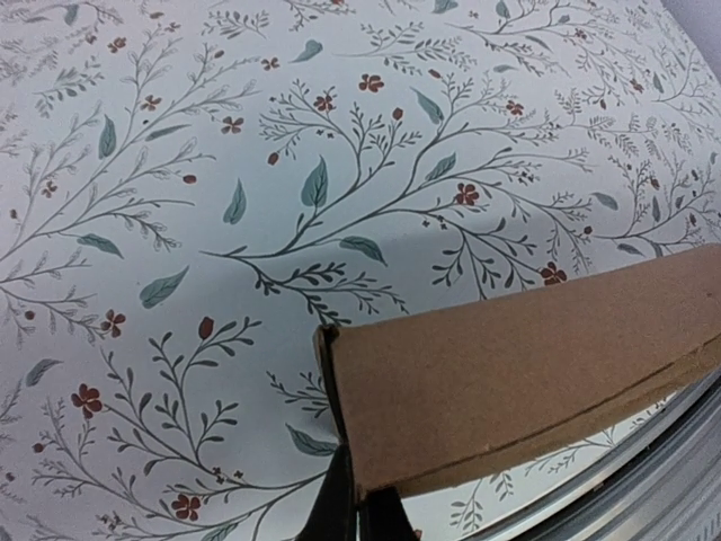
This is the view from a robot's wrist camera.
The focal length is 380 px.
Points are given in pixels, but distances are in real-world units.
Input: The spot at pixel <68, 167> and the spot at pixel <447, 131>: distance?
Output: 24.7 cm
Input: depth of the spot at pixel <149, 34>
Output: 22.5 cm
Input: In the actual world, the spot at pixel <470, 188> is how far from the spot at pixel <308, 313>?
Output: 12.0 cm
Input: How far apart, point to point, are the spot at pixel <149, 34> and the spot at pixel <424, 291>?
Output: 27.0 cm
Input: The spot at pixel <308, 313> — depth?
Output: 19.1 cm
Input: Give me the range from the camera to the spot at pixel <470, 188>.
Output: 22.1 cm
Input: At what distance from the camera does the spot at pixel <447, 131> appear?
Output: 23.0 cm
